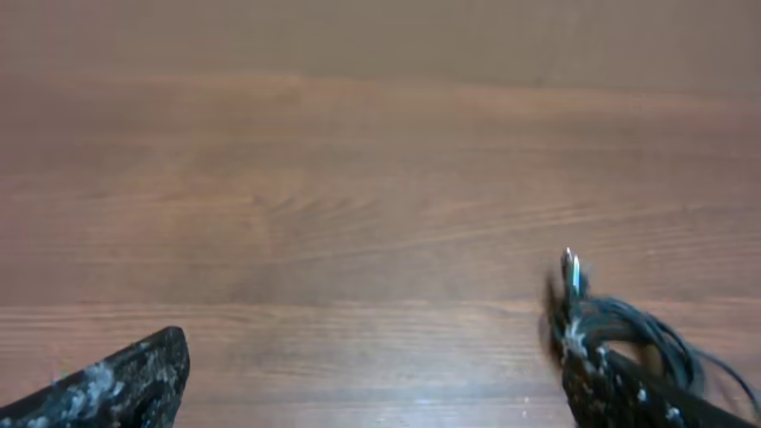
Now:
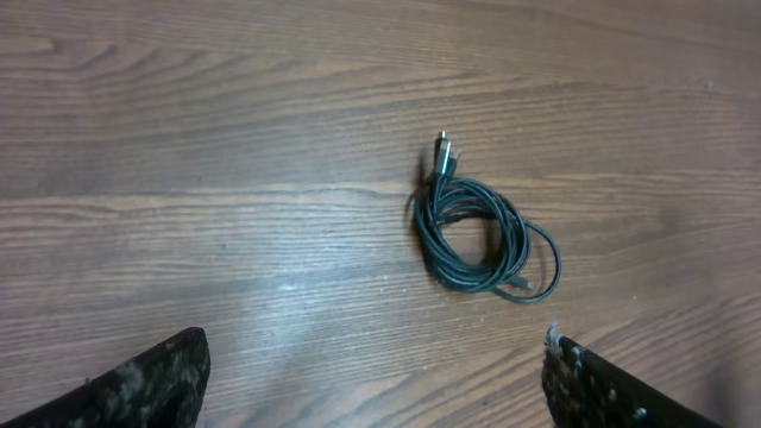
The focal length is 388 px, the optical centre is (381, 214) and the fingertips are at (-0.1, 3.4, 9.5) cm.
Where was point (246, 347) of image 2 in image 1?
out of view
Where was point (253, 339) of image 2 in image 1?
out of view
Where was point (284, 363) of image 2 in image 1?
out of view
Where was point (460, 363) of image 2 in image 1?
out of view
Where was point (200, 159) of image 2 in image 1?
[346, 278]
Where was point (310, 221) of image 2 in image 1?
[443, 335]
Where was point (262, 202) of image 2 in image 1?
[398, 315]
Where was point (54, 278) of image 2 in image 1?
[223, 371]
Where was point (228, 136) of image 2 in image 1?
[369, 259]
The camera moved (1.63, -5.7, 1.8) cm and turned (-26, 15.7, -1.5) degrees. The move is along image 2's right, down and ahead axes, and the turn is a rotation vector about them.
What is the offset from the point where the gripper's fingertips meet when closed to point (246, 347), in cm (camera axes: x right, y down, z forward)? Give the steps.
Same point in image 1: out of view, so can't triangulate
Estimated depth ≈ 27.7 cm
Right of the camera = (x - centre x) * depth / focal length = (246 - 381) * 27.7 / 388 = -9.6 cm
Down from the camera = (y - centre y) * depth / focal length = (347 - 214) * 27.7 / 388 = 9.5 cm
Offset = (right, down, depth) - fingertips = (-9.6, 9.5, 27.7) - (-0.1, 3.4, 9.5) = (-9.5, 6.1, 18.2) cm
Between the fingers? no
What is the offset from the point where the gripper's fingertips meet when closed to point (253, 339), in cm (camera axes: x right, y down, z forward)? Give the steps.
Same point in image 1: out of view, so can't triangulate
Estimated depth ≈ 28.0 cm
Right of the camera = (x - centre x) * depth / focal length = (253 - 381) * 28.0 / 388 = -9.2 cm
Down from the camera = (y - centre y) * depth / focal length = (339 - 214) * 28.0 / 388 = 9.0 cm
Offset = (right, down, depth) - fingertips = (-9.2, 9.0, 28.0) - (-0.1, 3.4, 9.5) = (-9.1, 5.6, 18.5) cm
Between the fingers? no
